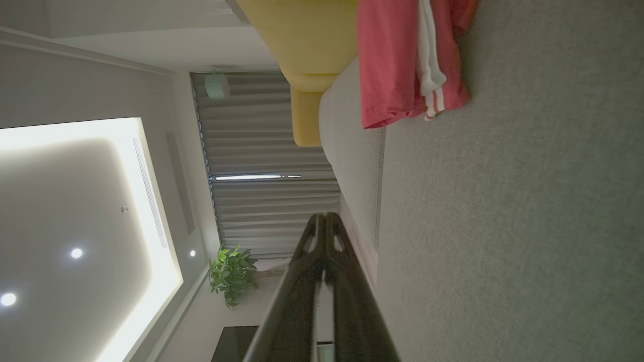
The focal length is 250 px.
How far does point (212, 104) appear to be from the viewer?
135.28 inches

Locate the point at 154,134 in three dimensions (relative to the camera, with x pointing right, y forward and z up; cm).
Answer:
(-202.1, 294.6, 79.9)

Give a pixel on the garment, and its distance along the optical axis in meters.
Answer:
(392, 60), 0.184 meters

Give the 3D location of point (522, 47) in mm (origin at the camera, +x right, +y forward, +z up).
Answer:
(107, 127, 82)

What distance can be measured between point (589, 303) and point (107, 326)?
3.39 meters

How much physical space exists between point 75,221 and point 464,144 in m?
2.96

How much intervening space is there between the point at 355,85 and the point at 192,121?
3433 mm

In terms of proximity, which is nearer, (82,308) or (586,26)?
(586,26)

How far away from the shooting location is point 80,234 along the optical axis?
6.994 ft

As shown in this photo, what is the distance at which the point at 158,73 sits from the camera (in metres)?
2.88

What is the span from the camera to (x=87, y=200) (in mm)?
2201

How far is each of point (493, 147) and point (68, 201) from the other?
2928mm

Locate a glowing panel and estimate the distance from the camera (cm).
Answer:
[61,201], 194.9 cm

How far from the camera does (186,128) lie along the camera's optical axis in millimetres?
3458

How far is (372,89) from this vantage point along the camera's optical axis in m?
0.25

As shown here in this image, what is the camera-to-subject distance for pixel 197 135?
3.50 m

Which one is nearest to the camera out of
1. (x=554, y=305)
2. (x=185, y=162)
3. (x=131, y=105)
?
(x=554, y=305)

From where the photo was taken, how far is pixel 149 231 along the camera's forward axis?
3.02 meters

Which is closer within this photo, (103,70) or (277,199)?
(103,70)
